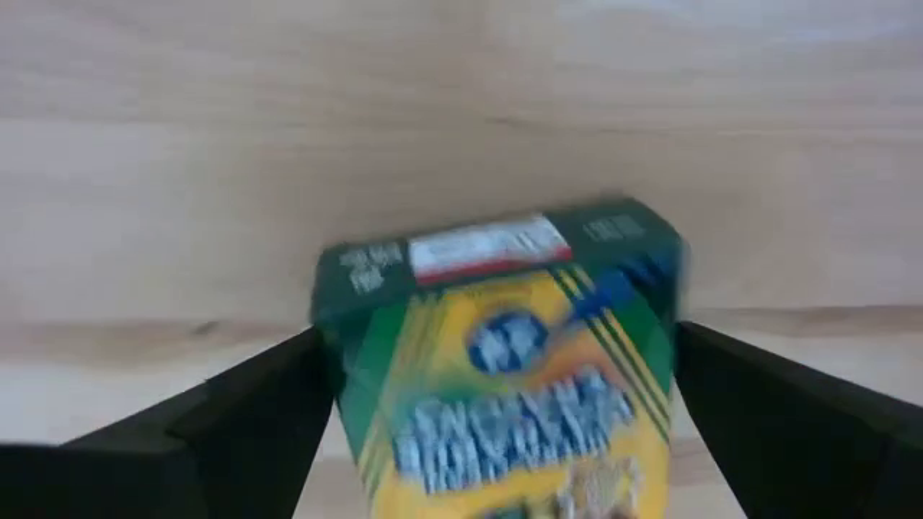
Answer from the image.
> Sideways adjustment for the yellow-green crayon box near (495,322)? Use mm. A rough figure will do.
left by 4
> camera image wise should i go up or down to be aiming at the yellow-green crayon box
up
